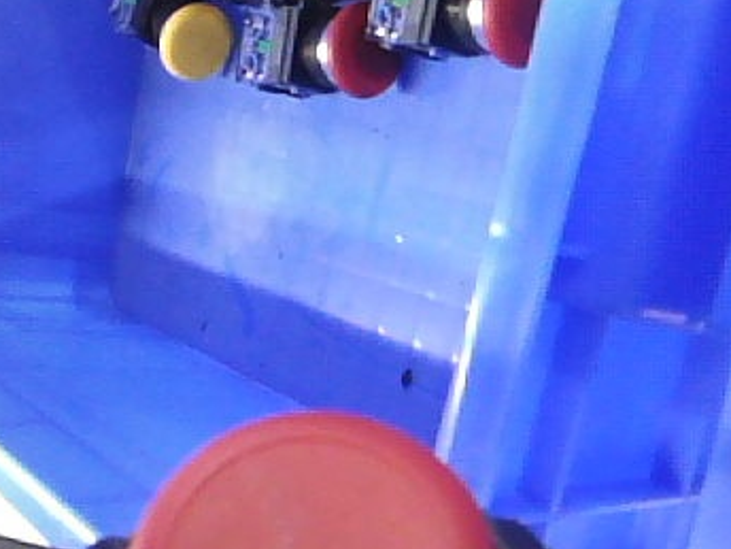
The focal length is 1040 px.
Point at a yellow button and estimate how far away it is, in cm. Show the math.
Position in the image: (196, 35)
Endpoints: (196, 3), (196, 79)
Apparent span = 79 − 3 = 76 px
Physical span ≈ 3.5 cm
Distance from the camera = focal length × physical span / apparent span = 1040 × 3.5 / 76 = 47.9 cm
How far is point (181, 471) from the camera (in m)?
0.106
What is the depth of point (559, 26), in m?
0.172
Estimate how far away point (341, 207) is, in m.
0.446
